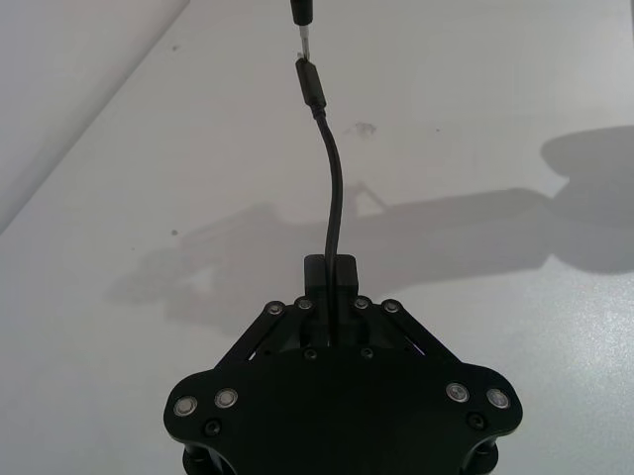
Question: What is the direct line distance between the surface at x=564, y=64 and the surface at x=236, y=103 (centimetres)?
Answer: 32.3

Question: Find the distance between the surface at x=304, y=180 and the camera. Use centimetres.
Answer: 33.0

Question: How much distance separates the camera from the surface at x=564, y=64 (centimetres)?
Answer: 36.9

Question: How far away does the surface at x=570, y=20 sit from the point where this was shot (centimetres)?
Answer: 40.5

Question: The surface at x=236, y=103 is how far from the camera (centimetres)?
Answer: 40.2

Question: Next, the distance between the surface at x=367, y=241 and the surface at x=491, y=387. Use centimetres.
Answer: 19.0

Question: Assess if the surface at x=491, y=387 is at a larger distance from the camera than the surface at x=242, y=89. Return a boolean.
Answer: False

